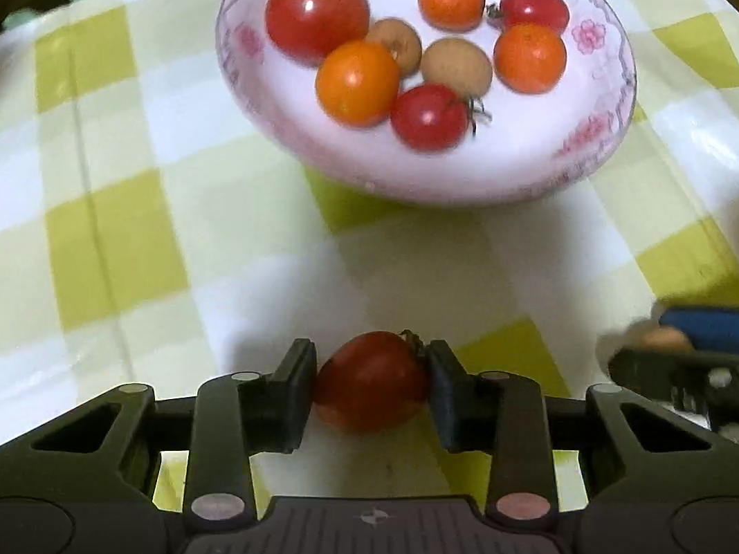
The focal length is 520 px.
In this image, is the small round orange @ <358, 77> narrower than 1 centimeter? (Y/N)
N.

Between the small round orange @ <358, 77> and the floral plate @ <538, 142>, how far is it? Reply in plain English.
About 8.1 centimeters.

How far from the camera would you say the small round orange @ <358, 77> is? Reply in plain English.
Maybe 18.8 centimeters.

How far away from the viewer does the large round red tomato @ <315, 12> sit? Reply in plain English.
That's 19.3 centimeters.

